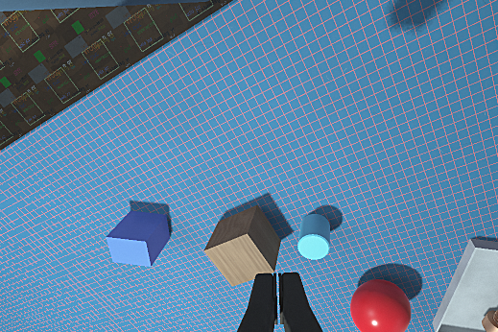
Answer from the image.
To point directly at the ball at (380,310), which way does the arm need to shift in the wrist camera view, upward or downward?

down

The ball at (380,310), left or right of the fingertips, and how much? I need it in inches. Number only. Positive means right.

+4.4

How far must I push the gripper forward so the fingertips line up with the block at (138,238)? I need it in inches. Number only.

7.7

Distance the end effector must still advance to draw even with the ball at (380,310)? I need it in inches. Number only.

6.6

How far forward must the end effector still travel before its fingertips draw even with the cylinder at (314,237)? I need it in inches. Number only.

6.8

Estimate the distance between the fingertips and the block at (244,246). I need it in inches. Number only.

7.2

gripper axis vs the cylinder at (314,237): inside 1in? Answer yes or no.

No.

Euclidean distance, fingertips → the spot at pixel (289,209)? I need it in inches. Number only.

8.5

